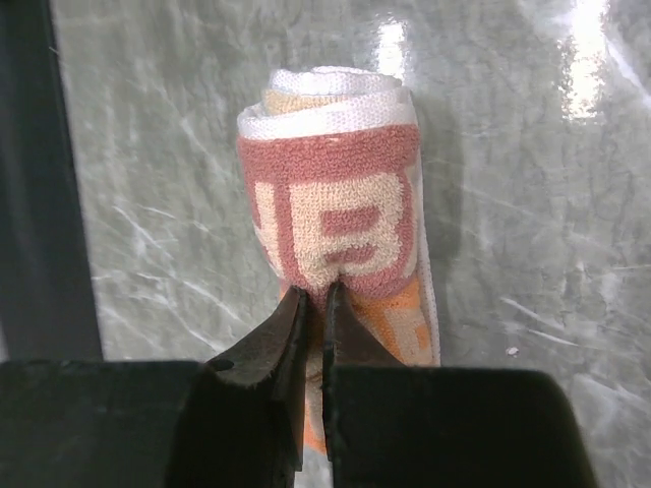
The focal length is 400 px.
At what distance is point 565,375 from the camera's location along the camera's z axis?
0.154m

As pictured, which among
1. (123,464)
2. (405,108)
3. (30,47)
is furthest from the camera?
(30,47)

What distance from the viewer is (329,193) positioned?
11.6cm

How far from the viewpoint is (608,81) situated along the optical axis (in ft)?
0.424

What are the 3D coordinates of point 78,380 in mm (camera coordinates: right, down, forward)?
(-21, 12, 33)

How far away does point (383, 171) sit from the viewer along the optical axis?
0.384ft

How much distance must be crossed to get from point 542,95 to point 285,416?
13.4 cm

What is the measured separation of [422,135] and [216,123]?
0.334 feet

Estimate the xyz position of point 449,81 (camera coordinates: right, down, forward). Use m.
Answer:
(0.043, -0.060, 0.149)

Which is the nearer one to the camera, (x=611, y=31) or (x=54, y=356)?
(x=611, y=31)

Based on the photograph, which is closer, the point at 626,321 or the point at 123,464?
the point at 123,464

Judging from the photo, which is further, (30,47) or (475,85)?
(30,47)

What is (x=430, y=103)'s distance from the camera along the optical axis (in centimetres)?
15.3

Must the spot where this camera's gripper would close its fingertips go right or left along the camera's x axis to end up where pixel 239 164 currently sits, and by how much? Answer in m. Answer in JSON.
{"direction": "left", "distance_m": 0.041}

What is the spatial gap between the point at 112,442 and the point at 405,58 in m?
0.157

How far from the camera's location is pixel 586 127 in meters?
0.134

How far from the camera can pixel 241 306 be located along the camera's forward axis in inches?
8.43

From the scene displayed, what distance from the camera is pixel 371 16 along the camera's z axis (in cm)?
15.5

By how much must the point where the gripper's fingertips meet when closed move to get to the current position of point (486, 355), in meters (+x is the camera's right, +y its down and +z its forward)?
(0.069, 0.029, 0.016)

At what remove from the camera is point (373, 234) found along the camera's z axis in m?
0.124

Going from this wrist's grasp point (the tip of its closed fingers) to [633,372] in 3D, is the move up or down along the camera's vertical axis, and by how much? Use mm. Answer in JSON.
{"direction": "down", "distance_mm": 29}

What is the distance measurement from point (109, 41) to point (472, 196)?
206mm

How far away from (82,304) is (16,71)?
15.2cm

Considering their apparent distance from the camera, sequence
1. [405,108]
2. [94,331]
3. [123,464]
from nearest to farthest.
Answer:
[123,464] < [405,108] < [94,331]

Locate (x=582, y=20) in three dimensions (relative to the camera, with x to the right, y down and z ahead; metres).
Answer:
(0.081, -0.072, 0.129)

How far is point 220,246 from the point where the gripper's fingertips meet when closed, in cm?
8.4

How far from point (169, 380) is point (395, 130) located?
9.9 centimetres
